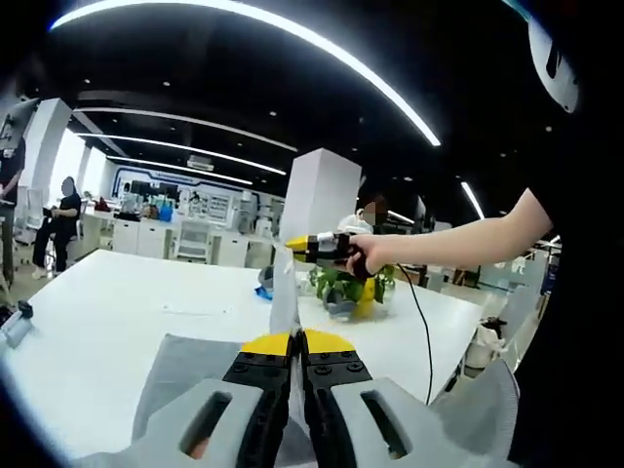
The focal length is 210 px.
I need to know which of point [444, 92] and point [227, 164] is farther from the camera.
point [227, 164]
I need to know which of point [216, 118] and point [277, 194] is farther from the camera.
point [277, 194]
I need to know which of point [212, 170] and point [304, 177] is farther from the camera.
point [212, 170]
What's the camera's distance to point [136, 165]?
4.15 m
Report the point-to-point distance between point [212, 170] and point [304, 177].
3.01 m
